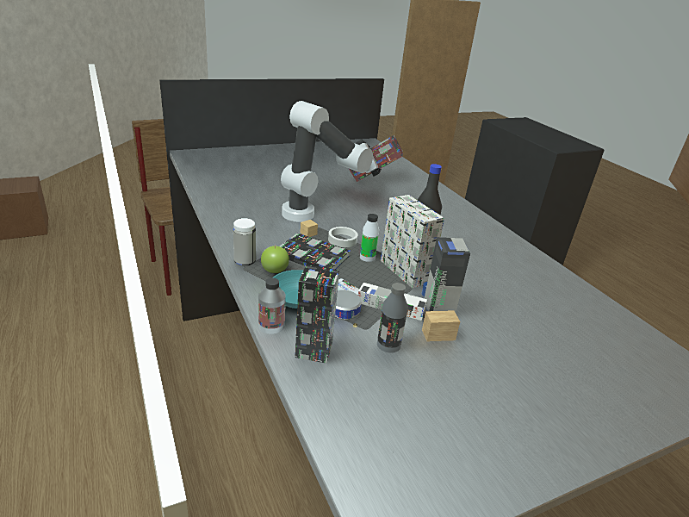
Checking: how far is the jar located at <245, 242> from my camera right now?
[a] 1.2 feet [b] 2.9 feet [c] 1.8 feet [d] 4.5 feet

d

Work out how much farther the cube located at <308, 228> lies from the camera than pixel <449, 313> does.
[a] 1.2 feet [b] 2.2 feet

a

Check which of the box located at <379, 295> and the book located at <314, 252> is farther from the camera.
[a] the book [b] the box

a

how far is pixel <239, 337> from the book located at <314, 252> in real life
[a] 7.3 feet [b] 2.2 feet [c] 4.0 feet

c

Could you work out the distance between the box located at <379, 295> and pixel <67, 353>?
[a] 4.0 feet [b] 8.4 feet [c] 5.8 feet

c

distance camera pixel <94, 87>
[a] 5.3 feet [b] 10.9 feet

a

